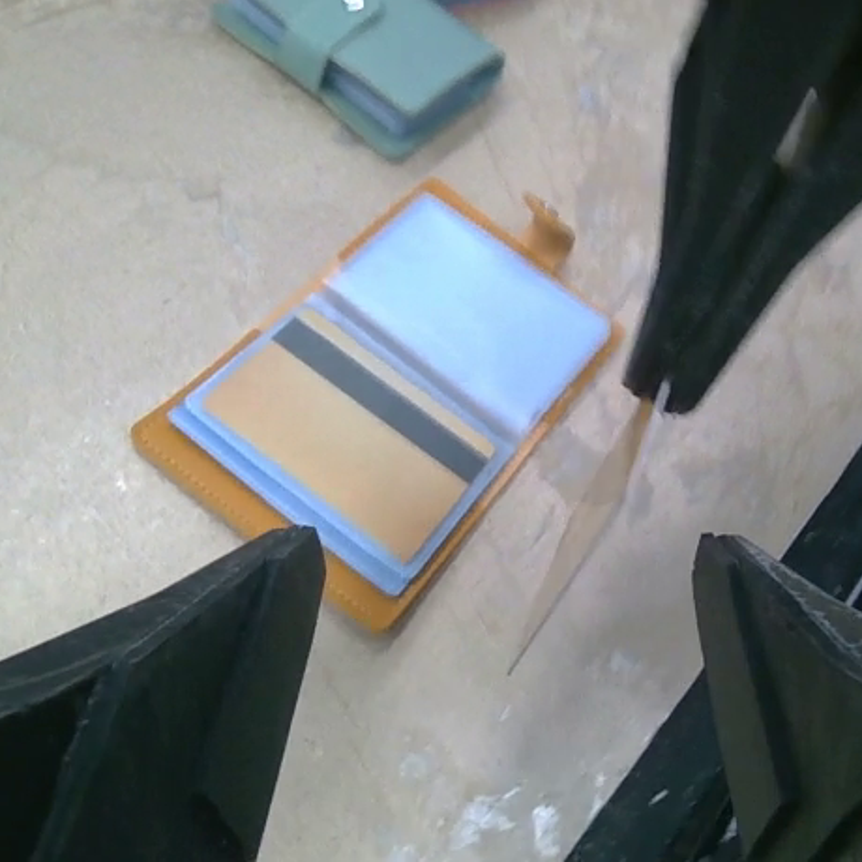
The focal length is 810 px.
**How far ahead of your fingertips is the card holder at 334,19, counting only the way the gripper faces?**
Roughly 0.256 m ahead of the tips.

**State the lateral offset of the card holder at 334,19 with respect to the gripper tips.**
For the card holder at 334,19: 0.079 m left.

